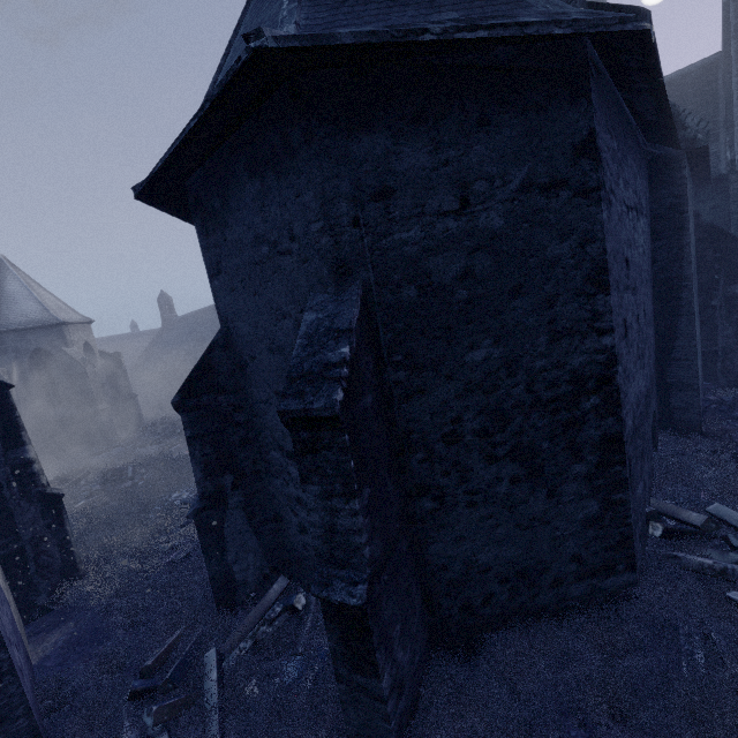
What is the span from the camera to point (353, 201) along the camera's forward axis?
403 cm

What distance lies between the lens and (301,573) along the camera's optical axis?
6395mm

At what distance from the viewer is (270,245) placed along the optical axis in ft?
15.6

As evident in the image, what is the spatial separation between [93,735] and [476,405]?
6438 millimetres

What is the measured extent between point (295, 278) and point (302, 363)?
4.34 feet

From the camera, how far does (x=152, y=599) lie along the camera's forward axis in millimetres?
7121

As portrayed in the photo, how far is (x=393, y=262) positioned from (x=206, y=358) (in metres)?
3.48

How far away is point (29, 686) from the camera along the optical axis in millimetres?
5074

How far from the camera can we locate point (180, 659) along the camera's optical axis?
529 centimetres

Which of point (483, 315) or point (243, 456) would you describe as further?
point (243, 456)

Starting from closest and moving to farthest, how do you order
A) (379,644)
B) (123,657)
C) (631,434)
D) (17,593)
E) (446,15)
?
1. (379,644)
2. (446,15)
3. (631,434)
4. (123,657)
5. (17,593)

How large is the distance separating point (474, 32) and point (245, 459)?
6187 mm

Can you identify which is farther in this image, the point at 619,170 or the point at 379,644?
the point at 619,170

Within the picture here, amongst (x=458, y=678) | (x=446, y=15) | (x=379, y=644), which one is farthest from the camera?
(x=458, y=678)

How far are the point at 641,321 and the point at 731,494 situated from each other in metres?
3.89

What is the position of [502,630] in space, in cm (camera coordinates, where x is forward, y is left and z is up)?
(494, -178, -349)

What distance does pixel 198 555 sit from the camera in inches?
324

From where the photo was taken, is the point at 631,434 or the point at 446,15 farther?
the point at 631,434

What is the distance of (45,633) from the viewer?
7156 mm

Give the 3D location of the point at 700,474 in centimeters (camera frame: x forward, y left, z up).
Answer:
(758, -681, -217)

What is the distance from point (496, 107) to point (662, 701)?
6490mm

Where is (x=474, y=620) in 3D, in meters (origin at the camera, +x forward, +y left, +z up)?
(4.90, -1.40, -3.34)

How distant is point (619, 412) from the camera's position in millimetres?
4766
